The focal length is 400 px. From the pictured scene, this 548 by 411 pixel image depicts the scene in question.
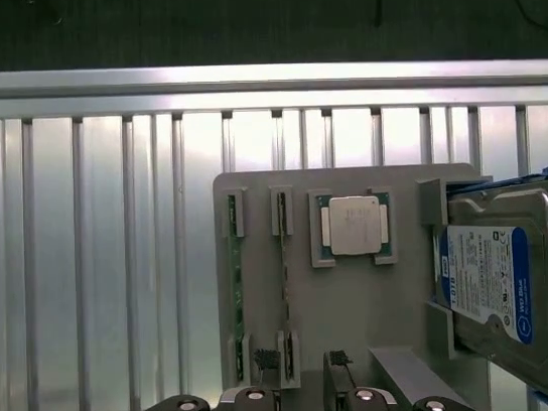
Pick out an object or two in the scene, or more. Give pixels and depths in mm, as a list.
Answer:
- hard drive [496, 281]: 217 mm
- ram [234, 281]: 288 mm
- tray [365, 311]: 304 mm

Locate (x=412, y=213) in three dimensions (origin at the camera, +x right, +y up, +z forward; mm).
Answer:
(109, -6, 308)

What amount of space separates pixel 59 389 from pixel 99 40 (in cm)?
112.9

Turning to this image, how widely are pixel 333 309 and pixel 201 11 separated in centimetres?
113.3

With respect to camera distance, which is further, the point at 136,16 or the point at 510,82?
the point at 136,16

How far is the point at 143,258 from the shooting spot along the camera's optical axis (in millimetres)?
314

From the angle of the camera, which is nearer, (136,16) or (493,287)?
(493,287)

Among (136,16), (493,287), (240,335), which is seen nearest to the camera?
(493,287)

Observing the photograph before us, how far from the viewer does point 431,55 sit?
1194 millimetres

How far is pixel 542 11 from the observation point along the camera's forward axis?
121.5 cm

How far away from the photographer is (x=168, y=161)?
318mm

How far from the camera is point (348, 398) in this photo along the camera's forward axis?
0.11 meters

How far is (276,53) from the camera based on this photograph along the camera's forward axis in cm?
118.2

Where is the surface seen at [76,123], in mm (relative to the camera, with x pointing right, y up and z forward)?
(-159, 66, 323)

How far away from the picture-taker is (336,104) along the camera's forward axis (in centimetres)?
32.0

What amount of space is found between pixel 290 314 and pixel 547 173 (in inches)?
7.68

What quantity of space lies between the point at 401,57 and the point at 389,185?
1.02 metres

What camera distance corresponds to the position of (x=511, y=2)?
1.22 meters
